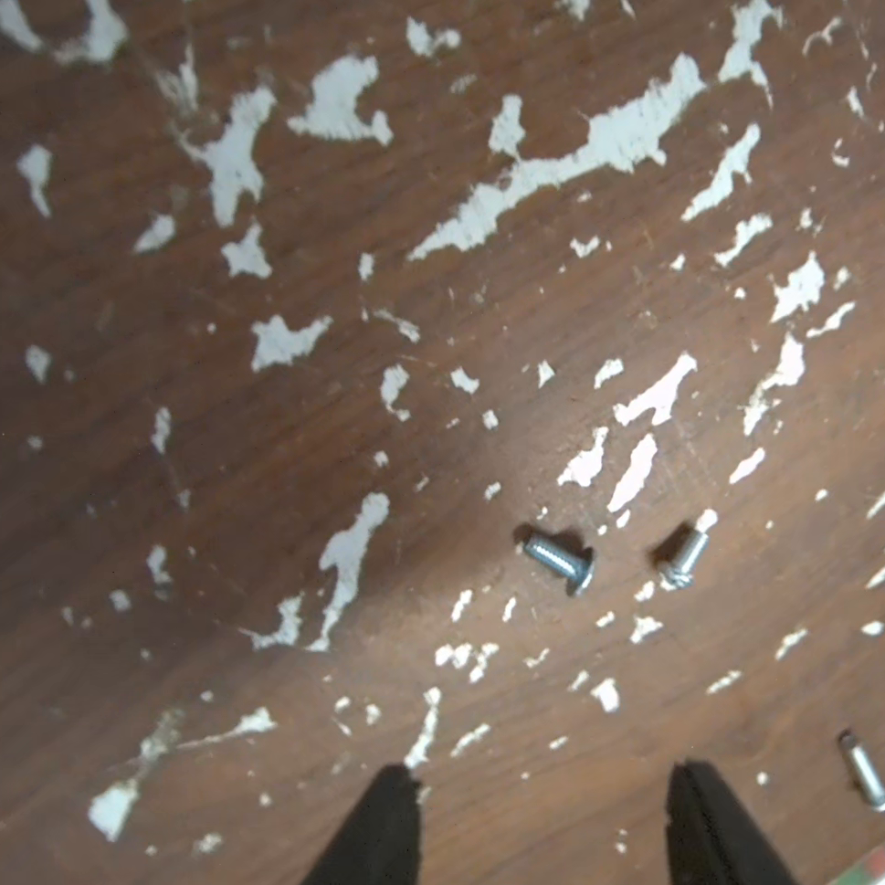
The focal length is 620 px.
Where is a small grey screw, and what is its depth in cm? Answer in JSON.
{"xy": [573, 566], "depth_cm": 13.7}
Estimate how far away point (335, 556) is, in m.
0.126
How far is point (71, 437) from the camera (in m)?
0.108
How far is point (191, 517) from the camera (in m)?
0.117
